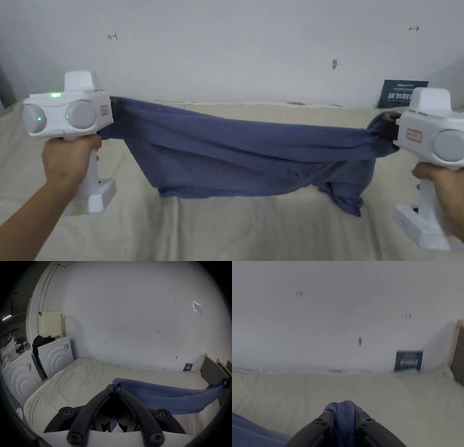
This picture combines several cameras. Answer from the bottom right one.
Give me the depth of the spot at 261,396.
[a] 25 inches
[b] 14 inches
a
What's the spatial distance between the spot at 261,396 and the spot at 257,372?
[a] 6 inches
[b] 43 inches
[c] 11 inches
[d] 22 inches
c
what's the real distance the spot at 391,298 to the spot at 292,265
[a] 14 inches
[b] 5 inches
[c] 8 inches
[d] 23 inches
d
Based on this photo, what's the distance between the spot at 302,340 and the spot at 416,437?
[a] 6 inches
[b] 30 inches
[c] 14 inches
[d] 65 inches
b
